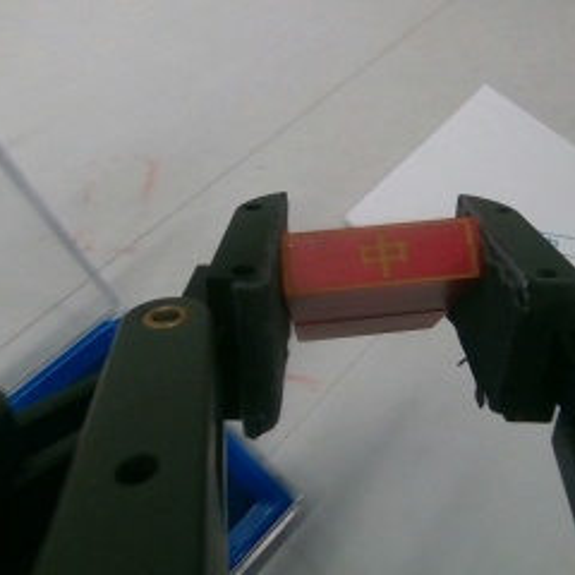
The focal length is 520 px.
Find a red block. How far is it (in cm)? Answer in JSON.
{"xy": [374, 279], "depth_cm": 9.1}
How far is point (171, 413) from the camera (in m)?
0.06
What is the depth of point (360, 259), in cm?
9.2
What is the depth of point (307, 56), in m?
0.25
